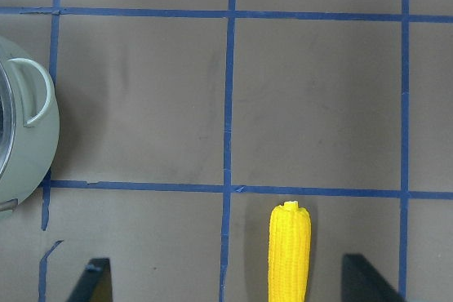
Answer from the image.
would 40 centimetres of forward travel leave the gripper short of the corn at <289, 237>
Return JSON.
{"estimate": false}
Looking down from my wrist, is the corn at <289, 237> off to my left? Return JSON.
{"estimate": false}
